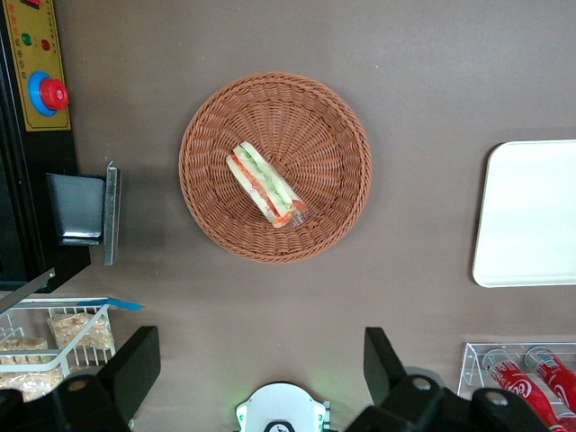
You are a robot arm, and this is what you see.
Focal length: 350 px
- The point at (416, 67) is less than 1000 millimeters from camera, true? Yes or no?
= Yes.
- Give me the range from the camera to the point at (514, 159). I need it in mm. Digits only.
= 576
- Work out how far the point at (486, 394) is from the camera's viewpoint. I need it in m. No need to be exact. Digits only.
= 0.10
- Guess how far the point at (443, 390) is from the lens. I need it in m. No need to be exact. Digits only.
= 0.10
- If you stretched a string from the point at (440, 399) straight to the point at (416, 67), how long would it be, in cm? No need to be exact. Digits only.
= 54
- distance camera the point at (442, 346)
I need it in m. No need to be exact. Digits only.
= 0.70
